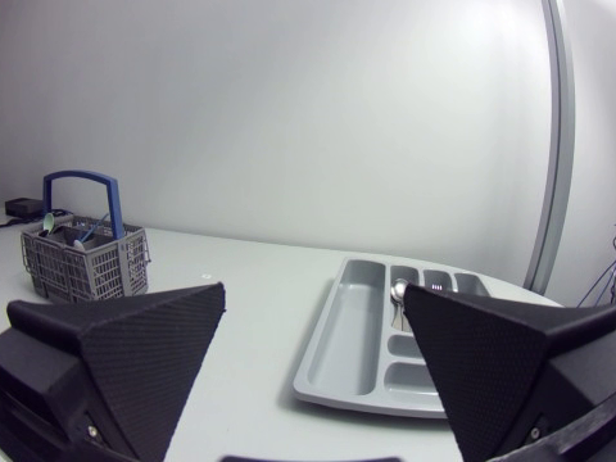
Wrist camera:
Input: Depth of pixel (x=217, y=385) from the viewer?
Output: Roughly 11.3 inches.
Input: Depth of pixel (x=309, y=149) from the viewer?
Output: Roughly 30.1 inches.
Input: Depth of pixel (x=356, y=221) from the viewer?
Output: Roughly 31.7 inches.
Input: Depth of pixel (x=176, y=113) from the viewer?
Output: Roughly 29.8 inches.
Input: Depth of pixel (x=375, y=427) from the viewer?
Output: Roughly 9.5 inches.
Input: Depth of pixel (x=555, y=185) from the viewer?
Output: Roughly 19.9 inches.
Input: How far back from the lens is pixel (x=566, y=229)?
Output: About 28.5 inches.
